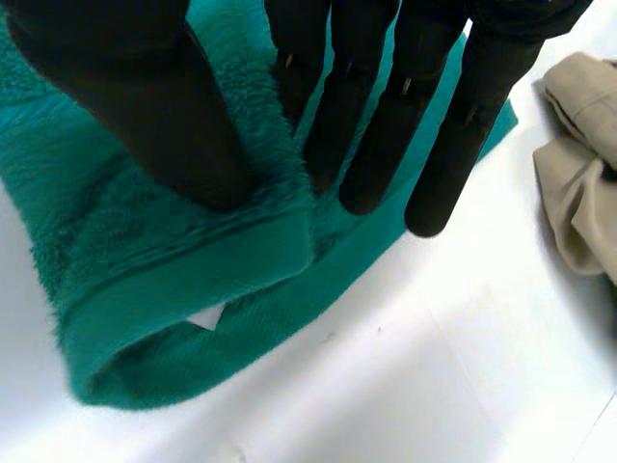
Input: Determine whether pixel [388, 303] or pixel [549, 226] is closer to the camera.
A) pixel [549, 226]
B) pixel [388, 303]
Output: B) pixel [388, 303]
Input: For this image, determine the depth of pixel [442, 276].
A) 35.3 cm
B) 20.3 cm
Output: B) 20.3 cm
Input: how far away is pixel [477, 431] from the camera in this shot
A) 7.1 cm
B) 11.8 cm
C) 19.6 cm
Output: C) 19.6 cm
